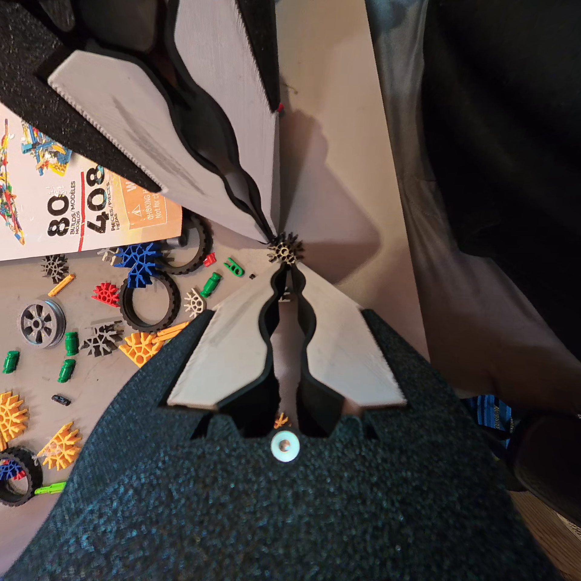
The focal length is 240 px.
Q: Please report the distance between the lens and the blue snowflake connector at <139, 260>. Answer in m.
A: Approximately 0.161 meters
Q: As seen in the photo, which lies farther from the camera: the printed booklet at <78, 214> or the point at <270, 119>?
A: The printed booklet at <78, 214>
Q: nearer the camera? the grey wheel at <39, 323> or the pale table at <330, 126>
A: The pale table
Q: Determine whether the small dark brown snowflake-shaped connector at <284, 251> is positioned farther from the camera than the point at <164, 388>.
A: Yes
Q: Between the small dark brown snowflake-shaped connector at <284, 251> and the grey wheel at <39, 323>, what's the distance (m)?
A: Approximately 0.197 meters
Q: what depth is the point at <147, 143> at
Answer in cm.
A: Approximately 8.9 centimeters
